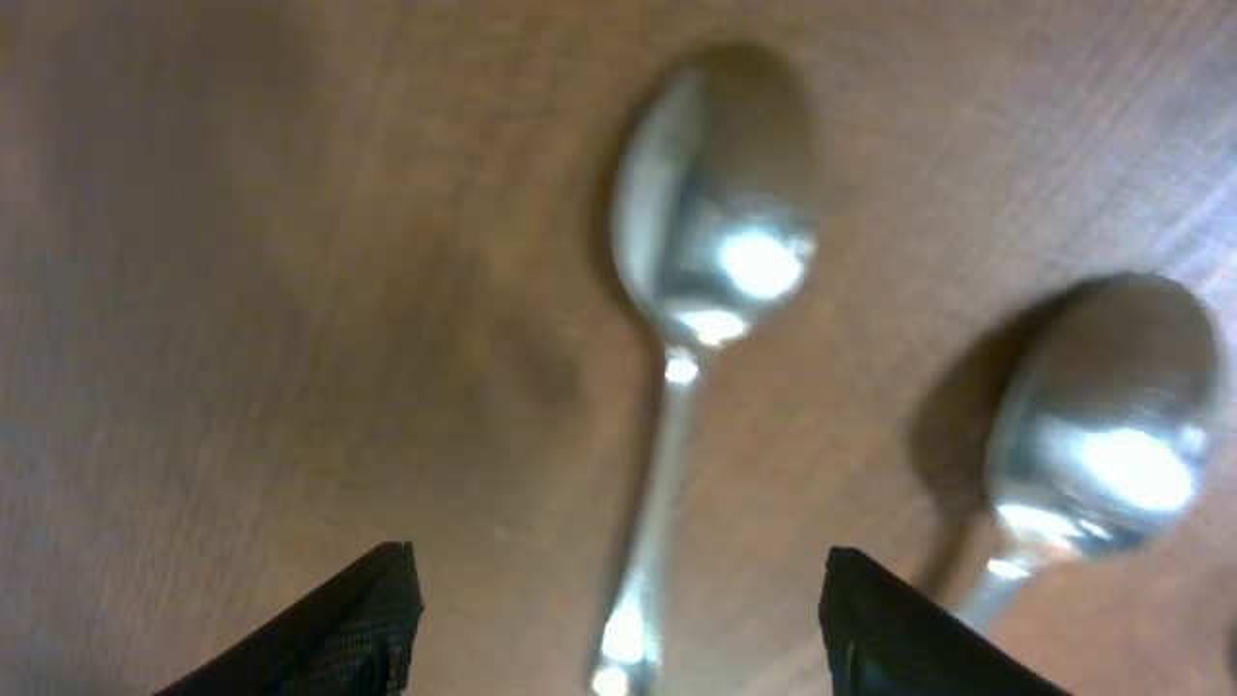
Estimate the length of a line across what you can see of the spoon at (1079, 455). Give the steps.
Physical size ≈ 4.9 cm
Edge pixels: (990, 438), (1201, 479)
Apparent size = sqrt((1201 - 990)^2 + (479 - 438)^2) = 215 px
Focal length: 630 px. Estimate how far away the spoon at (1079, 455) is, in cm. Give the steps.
Depth = focal length * physical size / apparent size = 630 * 4.9 / 215 = 14.4 cm
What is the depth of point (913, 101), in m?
0.132
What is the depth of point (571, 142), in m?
0.148
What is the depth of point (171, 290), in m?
0.181
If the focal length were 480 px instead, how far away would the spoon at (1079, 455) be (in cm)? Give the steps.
Depth = focal length * physical size / apparent size = 480 * 4.9 / 215 = 10.9 cm
